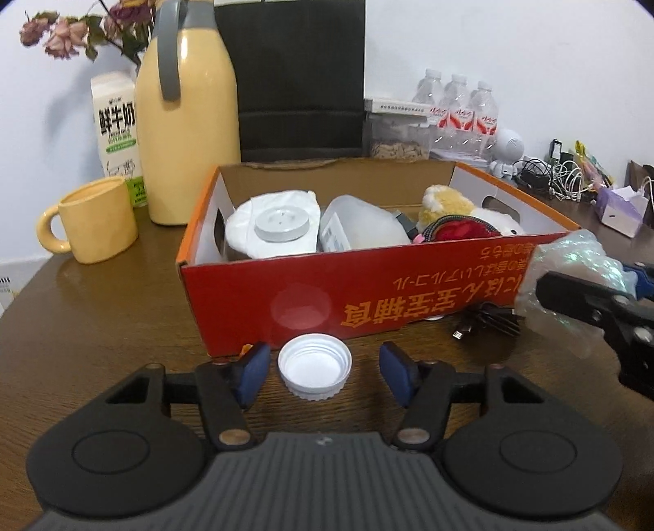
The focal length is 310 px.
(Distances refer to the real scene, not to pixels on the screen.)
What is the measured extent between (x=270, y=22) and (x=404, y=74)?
0.947 feet

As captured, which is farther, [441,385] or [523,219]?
[523,219]

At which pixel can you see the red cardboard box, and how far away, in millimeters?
(368, 290), 174 millimeters

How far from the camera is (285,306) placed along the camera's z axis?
167mm

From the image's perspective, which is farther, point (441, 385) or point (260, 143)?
point (260, 143)

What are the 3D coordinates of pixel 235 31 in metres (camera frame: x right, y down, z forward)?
(-0.138, -0.374, 0.348)

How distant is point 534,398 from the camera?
0.229 ft

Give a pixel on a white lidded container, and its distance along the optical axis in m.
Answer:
(278, 228), 0.211 m

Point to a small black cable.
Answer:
(486, 318)

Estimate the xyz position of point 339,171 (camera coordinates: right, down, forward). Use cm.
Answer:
(1.8, -12.4, 36.1)

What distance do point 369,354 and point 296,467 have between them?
0.144 metres

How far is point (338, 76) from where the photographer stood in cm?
40.0

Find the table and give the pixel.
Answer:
(102, 326)

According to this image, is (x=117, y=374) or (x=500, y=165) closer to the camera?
(x=117, y=374)

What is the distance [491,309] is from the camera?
0.669ft

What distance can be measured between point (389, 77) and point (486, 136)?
0.769 ft

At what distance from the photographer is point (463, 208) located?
10.70 inches

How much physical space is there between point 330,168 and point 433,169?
5.83 inches

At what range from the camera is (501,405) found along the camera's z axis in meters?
0.067

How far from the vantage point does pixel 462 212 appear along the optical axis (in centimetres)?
27.1

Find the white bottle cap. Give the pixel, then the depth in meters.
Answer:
(314, 365), 0.163 meters

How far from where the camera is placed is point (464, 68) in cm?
49.5
